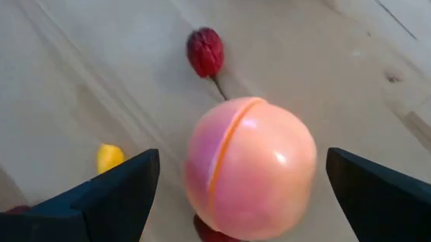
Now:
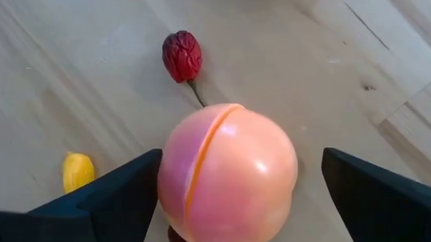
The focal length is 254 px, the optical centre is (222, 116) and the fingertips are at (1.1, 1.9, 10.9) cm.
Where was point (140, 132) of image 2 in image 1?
[166, 125]
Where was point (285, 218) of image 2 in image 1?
[304, 208]
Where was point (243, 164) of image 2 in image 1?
[264, 156]
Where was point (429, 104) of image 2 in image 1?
out of view
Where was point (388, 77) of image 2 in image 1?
[415, 69]
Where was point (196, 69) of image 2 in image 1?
[219, 64]
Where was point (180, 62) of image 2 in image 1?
[203, 58]
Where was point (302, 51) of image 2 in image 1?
[324, 44]
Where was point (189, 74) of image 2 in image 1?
[212, 69]
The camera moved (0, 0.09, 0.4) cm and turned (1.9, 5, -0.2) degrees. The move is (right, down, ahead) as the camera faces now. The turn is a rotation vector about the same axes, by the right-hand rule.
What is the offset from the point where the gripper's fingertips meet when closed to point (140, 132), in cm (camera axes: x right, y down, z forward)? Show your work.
Same point in image 1: (166, 125)
Lens distortion: small
Corrected for the turn = (166, 125) rotated by (-1.9, -5, 0.2) degrees = (142, 134)
Parallax in x = 142 - 140 = 2 px, too small to triangulate
Depth by eye: about 11.9 cm
Right of the camera = (x - centre x) * depth / focal length = (140 - 222) * 11.9 / 254 = -3.8 cm
Down from the camera = (y - centre y) * depth / focal length = (132 - 116) * 11.9 / 254 = 0.7 cm
From the fingertips = (right, down, depth) - fingertips = (-3.8, 0.7, 11.9) - (1.1, 1.9, 10.9) = (-4.9, -1.2, 1.0) cm
Would the fingertips close on that exact spot? maybe
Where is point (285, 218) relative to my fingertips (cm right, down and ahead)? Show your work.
Same point in image 1: (304, 208)
Lens distortion: small
Corrected for the turn = (304, 208) rotated by (-1.9, -5, 0.2) degrees = (281, 216)
Parallax in x = 281 - 285 = -4 px, too small to triangulate
Depth by eye: about 8.9 cm
Right of the camera = (x - centre x) * depth / focal length = (285 - 222) * 8.9 / 254 = 2.2 cm
Down from the camera = (y - centre y) * depth / focal length = (218 - 116) * 8.9 / 254 = 3.6 cm
From the fingertips = (right, down, depth) - fingertips = (2.2, 3.6, 8.9) - (1.1, 1.9, 10.9) = (1.1, 1.7, -2.0) cm
Would the fingertips close on that exact spot? yes
